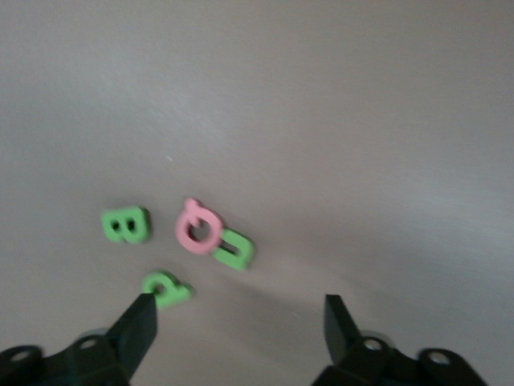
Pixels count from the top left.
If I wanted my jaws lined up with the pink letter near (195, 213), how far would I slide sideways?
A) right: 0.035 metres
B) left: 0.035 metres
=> B)
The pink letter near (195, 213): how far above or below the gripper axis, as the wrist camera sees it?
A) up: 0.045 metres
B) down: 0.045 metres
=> A)
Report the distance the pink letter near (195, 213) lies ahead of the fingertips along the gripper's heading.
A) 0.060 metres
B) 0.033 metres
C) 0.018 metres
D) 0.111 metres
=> A)
